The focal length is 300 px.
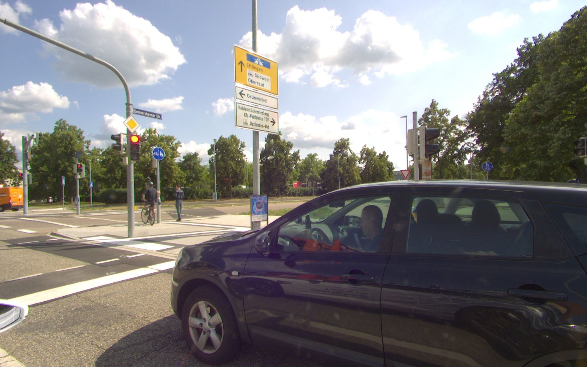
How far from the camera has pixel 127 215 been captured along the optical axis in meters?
18.2

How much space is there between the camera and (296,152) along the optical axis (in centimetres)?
5288

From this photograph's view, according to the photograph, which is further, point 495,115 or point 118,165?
point 118,165

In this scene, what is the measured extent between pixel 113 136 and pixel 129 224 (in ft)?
17.8

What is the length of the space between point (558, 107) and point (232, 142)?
3742cm

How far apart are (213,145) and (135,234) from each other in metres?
37.1

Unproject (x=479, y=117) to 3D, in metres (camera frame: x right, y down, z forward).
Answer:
(21.19, -7.86, 34.22)

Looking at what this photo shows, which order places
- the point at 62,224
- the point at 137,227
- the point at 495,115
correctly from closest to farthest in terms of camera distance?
the point at 137,227
the point at 62,224
the point at 495,115

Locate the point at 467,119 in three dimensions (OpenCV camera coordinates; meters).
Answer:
(19.31, -7.45, 33.48)

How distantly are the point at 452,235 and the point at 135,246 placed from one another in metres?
7.90

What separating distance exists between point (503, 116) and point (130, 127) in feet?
123

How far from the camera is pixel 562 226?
5.07 feet

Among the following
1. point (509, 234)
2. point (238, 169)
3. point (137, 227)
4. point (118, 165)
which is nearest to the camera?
point (509, 234)

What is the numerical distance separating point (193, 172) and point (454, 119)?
36.9m

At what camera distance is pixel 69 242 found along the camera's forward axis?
29.3ft

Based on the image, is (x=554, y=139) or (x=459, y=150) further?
(x=459, y=150)

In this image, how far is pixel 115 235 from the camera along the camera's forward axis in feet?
33.4

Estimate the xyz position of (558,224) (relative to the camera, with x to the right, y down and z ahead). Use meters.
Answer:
(1.37, 0.18, 1.55)

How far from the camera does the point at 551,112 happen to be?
16502 mm

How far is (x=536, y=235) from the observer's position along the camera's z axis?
2.06 m

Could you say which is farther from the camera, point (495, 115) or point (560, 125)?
point (495, 115)

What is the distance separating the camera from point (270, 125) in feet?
35.1

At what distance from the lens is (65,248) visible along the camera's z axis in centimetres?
800
